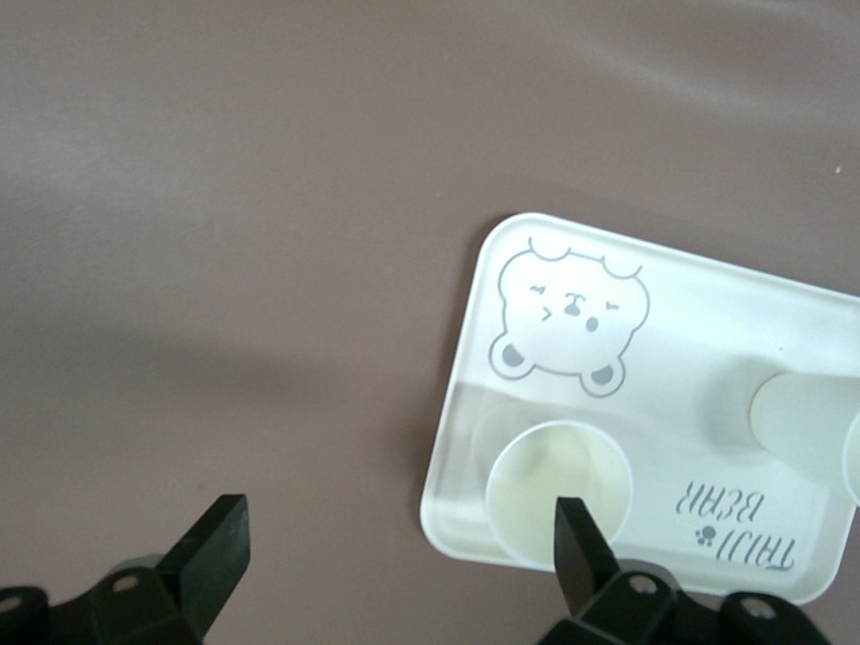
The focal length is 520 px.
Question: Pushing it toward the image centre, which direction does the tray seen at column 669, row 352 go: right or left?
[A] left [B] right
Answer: A

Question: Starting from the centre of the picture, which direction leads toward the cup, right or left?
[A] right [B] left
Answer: A

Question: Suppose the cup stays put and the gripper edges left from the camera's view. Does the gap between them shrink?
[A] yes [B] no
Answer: B

